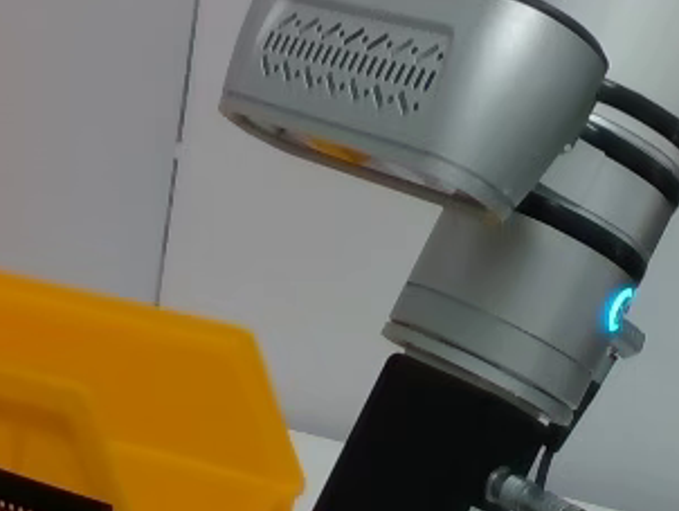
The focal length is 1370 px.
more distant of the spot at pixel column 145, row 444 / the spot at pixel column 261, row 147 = spot at pixel column 261, row 147
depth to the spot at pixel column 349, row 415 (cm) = 88.2
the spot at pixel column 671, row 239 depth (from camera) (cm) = 82.2
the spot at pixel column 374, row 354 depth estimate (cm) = 87.5
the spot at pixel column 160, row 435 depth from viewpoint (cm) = 57.9
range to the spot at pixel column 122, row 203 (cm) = 83.9
